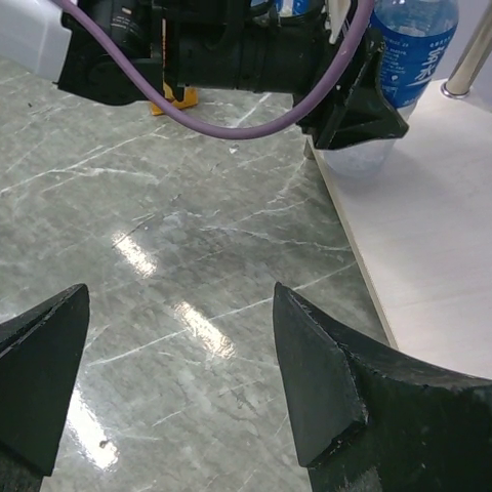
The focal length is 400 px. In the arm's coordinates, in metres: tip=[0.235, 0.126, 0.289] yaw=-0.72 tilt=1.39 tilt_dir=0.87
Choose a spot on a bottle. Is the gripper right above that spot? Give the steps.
Bottle: at (418, 28)
Going straight down, the gripper lands at: (224, 405)
Gap right in the picture ≈ 0.157 m
Gap up in the picture ≈ 0.214 m
Picture right, in the arm's axes = (cos(yaw), sin(yaw)) = (cos(-0.72), sin(-0.72)) = (0.752, -0.659)
Picture up, in the arm's axes = (-sin(yaw), cos(yaw)) = (0.659, 0.752)
Move = gap right × picture right + gap up × picture up = 0.157 × (0.752, -0.659) + 0.214 × (0.659, 0.752) = (0.259, 0.057) m
Goal = tip + move = (0.235, 0.126) + (0.259, 0.057) = (0.494, 0.183) m
Length of the move = √(0.259² + 0.057²) = 0.265 m
Lined up (within 0.02 m)? 0.265 ≥ 0.02, so no
